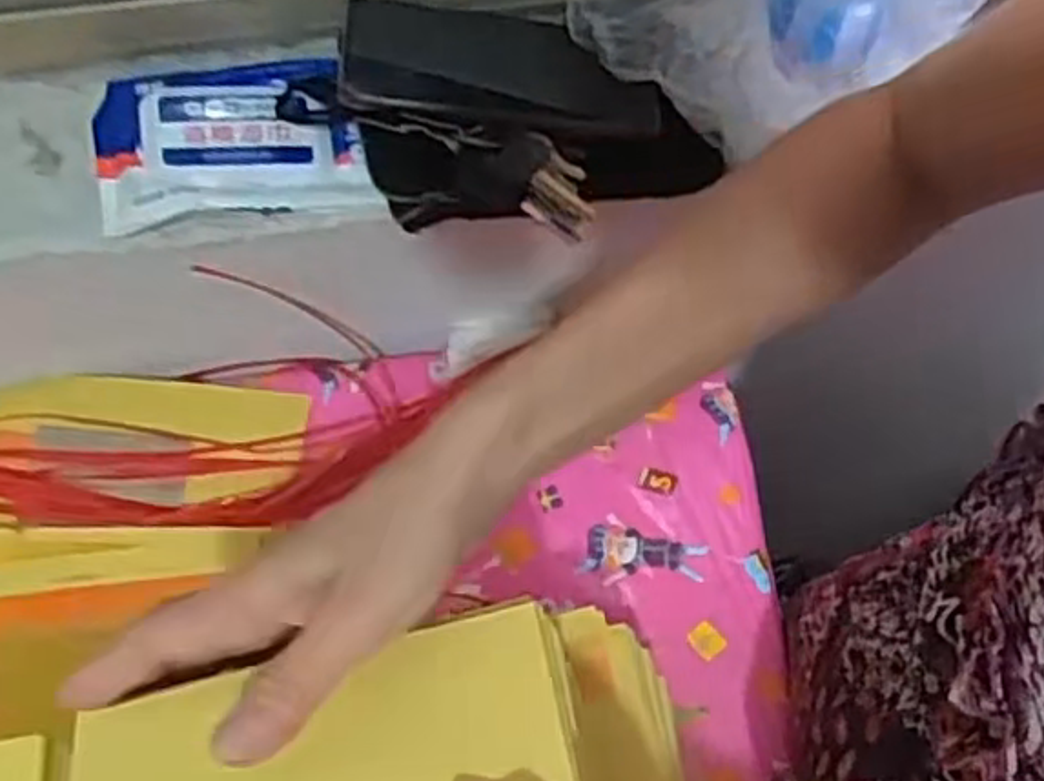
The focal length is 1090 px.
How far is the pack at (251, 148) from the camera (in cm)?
60.4
